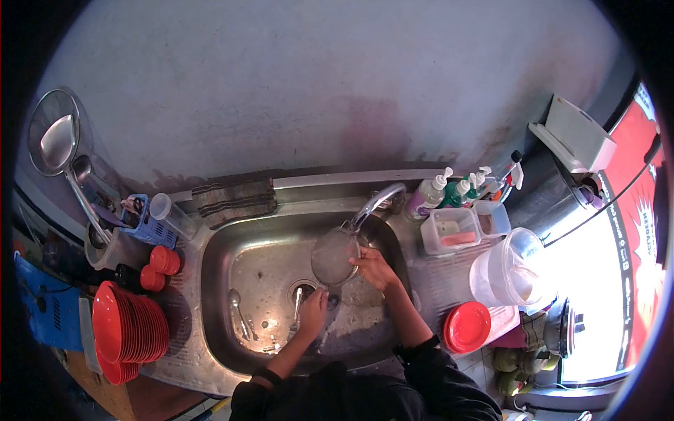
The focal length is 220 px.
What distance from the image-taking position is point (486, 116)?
0.507m

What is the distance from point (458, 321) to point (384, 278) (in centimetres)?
28.0

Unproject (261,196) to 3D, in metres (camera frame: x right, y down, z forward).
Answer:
(-0.193, -0.046, 0.500)

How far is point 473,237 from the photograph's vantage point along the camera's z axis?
19.17 inches

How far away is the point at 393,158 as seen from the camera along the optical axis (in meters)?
0.658

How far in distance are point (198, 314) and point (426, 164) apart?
843 mm

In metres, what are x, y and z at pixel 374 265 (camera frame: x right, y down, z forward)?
(0.068, 0.100, 0.423)

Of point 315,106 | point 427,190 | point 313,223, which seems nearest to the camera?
point 315,106

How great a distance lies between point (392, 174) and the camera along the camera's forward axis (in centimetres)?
55.3

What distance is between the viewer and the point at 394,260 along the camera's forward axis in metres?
0.614

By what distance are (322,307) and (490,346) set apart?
1276 millimetres

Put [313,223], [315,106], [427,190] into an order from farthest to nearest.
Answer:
[313,223], [427,190], [315,106]

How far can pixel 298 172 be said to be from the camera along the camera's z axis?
0.638m

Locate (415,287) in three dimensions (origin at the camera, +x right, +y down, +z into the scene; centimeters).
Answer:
(19.8, 19.0, 52.7)

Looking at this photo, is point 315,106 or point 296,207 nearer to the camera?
point 315,106

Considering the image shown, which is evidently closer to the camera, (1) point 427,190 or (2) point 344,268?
(2) point 344,268

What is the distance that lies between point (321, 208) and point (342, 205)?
2.41 inches

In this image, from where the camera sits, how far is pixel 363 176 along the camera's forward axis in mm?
553

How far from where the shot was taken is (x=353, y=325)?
0.595 metres

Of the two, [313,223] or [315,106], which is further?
[313,223]

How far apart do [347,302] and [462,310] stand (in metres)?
0.345

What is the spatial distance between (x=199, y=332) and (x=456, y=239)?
2.299 feet

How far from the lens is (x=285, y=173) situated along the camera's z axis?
2.060 feet
